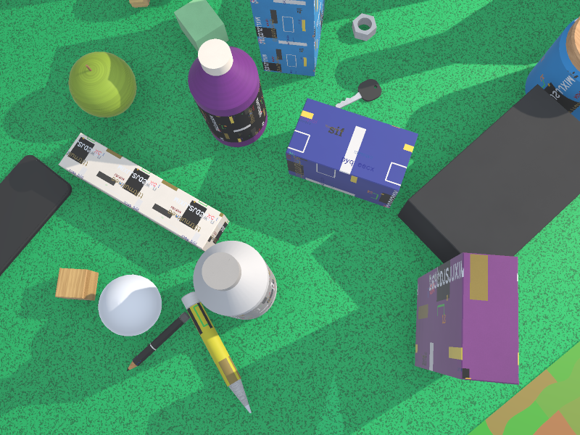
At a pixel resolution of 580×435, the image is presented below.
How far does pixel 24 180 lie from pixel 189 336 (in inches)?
10.43

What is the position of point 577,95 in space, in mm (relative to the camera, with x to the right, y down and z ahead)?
(288, -123, 520)

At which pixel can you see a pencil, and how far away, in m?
(159, 341), 0.548 m

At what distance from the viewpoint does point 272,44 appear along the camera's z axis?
0.562m

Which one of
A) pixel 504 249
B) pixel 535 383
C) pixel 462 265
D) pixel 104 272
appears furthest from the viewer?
pixel 535 383

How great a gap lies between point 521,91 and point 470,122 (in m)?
0.072

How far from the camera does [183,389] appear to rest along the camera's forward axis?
54.5 cm

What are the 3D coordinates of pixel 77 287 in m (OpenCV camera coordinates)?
(-0.222, 0.073, 0.544)

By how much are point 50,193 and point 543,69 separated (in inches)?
21.97

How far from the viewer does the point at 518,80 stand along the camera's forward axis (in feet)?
1.980

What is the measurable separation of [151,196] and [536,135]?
39.9cm

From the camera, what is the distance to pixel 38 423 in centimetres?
54.4

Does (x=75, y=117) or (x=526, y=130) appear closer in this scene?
(x=526, y=130)

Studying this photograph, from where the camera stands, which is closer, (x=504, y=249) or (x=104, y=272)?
(x=504, y=249)

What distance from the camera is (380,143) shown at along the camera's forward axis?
20.47 inches

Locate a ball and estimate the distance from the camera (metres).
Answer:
(130, 305), 0.506 metres

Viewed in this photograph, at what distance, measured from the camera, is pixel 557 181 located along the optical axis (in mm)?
505

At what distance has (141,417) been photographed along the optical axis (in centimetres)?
54.0

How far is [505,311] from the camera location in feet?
1.227
